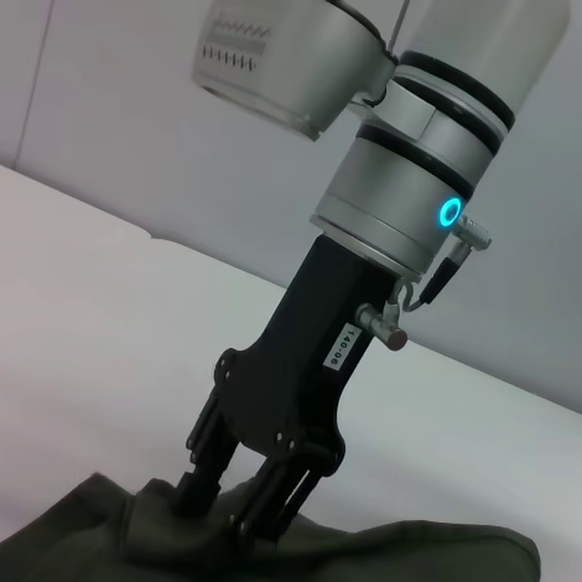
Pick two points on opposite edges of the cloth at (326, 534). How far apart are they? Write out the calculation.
True span ≈ 28.9 cm
Opposite edges: (15, 534), (520, 534)
Span in pixels = 520 − 15 = 505 px
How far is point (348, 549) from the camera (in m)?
0.43
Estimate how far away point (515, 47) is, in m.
0.33
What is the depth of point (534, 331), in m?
0.80
